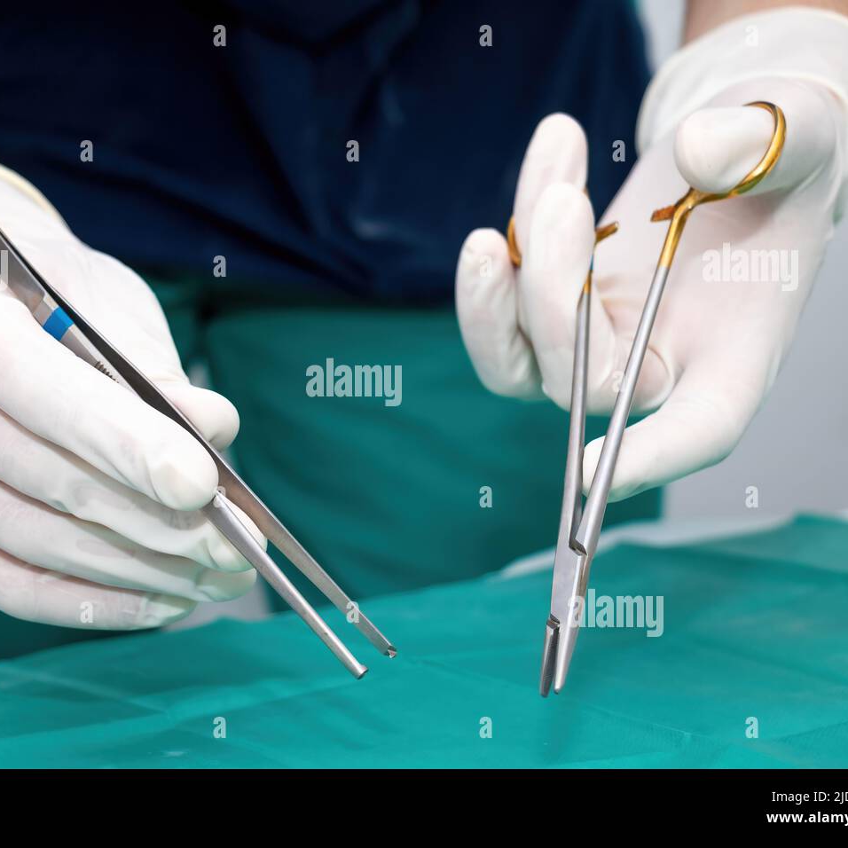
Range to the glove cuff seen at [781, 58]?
52.9 cm.
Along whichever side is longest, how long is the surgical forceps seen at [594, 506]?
16.0 cm.
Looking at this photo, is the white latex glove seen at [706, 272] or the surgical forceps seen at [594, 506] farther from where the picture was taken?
The white latex glove.
